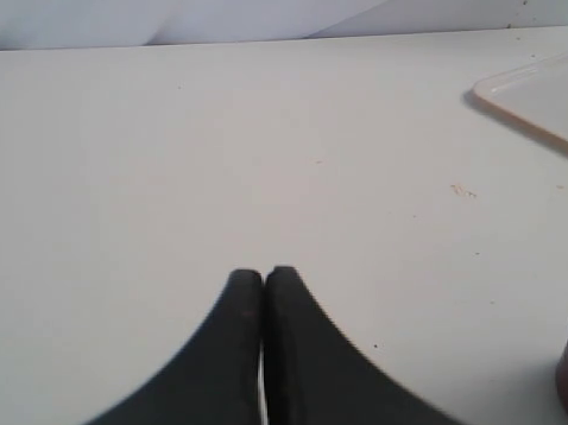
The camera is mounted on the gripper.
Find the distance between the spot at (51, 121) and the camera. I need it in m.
0.551 m
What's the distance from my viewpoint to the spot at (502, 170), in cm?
48.4 cm
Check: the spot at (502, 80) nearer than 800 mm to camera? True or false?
true
